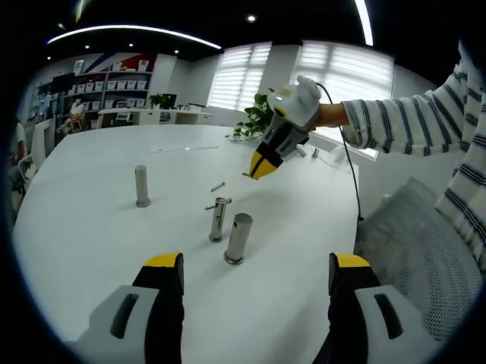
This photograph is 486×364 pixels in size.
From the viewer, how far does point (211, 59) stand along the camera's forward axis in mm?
3514

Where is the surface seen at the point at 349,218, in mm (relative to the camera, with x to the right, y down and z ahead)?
(250, 87, 361)

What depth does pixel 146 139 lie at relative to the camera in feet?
1.79

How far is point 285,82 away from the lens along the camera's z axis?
2.39 m

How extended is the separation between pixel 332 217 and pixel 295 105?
270 mm

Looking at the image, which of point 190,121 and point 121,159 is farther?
point 190,121

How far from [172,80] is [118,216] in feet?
18.86

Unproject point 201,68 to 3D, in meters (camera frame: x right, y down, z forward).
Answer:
(-1.582, -3.599, 3.798)

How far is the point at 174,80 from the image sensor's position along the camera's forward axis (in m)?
4.03

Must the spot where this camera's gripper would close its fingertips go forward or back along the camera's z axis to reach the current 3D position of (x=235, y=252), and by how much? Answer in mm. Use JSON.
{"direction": "forward", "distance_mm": 58}

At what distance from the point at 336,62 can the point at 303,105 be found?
9.076 ft

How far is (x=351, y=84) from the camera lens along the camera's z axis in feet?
5.74

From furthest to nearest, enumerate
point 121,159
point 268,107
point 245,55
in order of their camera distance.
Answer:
1. point 245,55
2. point 268,107
3. point 121,159

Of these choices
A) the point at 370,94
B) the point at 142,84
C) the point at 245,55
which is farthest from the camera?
the point at 142,84

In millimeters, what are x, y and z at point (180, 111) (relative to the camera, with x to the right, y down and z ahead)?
(-1510, -1546, 2839)

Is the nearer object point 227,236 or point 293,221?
point 227,236

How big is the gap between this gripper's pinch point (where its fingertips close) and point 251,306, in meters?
0.07

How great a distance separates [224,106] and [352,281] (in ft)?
13.06

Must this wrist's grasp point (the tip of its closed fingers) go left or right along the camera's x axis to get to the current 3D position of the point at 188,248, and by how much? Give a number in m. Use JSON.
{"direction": "left", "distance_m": 0.085}

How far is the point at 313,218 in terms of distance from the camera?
12.60 inches

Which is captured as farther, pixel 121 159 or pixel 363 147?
pixel 121 159

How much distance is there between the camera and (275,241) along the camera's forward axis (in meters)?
0.23

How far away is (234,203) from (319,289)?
21.0 cm

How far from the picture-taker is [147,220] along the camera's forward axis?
7.70 inches

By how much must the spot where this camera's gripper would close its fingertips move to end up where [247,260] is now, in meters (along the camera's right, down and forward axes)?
(-0.011, 0.037, 0.074)

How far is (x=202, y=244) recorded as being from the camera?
19.5 cm

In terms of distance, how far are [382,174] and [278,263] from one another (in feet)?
7.97
